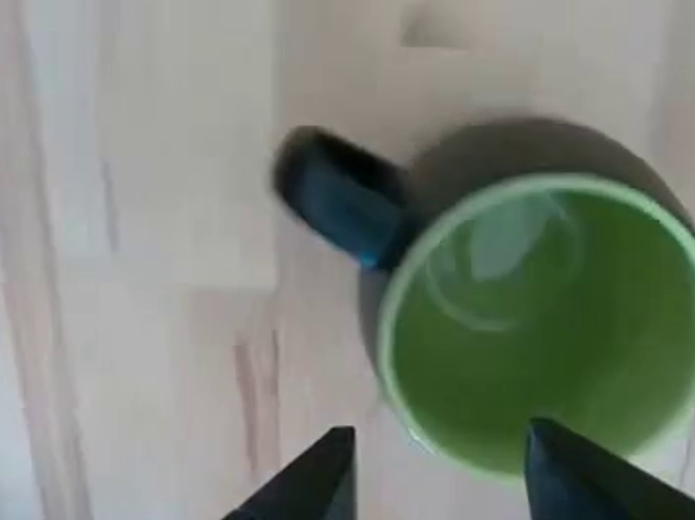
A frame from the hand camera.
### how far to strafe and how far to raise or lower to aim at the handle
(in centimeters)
Move 1.5 cm to the left and 2.8 cm up.

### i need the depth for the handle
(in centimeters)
Close to 17.1 cm.

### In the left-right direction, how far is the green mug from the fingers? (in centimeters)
It's 5.9 cm to the right.

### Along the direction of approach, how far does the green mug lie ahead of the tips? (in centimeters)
Around 14.3 cm to go.

